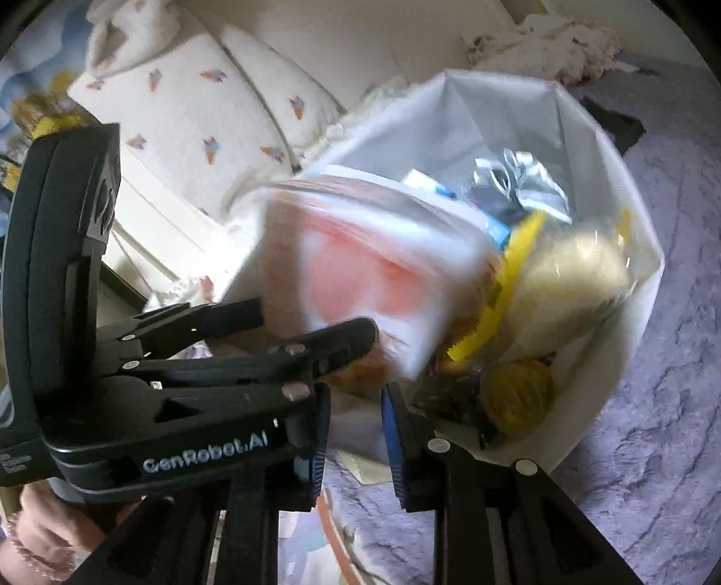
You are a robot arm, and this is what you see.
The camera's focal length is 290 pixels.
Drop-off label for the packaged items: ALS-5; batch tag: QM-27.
Checking: how far is the silver foil bag seen at x=514, y=176 from my camera right now, in centimeters? Answer: The camera is 19.0 centimetres from the silver foil bag seen at x=514, y=176.
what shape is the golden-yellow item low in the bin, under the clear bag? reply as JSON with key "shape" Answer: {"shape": "round"}
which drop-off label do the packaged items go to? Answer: The packaged items go to ALS-5.
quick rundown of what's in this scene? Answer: A black gripper is at a white bin holding several packaged items, including a motion-blurred pink and white package. The bin sits on a purple-grey textured cover, with light-coloured soft furnishings behind it. A person's hand is partly visible at the lower left.
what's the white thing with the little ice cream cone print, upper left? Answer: It looks like a cushion or pillow.
